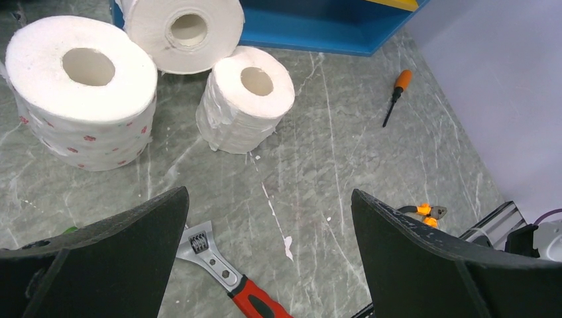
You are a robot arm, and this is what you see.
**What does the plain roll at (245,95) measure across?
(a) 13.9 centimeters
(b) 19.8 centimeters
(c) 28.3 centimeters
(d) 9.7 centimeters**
d

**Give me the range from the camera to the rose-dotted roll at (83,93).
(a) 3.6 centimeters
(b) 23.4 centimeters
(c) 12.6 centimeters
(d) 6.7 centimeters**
b

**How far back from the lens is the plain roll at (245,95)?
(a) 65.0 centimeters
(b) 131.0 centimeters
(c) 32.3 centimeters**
c

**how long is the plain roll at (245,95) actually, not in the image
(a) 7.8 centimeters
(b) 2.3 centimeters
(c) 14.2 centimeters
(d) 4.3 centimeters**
c

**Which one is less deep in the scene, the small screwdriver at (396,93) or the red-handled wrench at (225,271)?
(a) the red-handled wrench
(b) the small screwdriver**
a

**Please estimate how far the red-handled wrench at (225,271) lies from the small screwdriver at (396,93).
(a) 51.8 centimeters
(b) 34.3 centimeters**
a

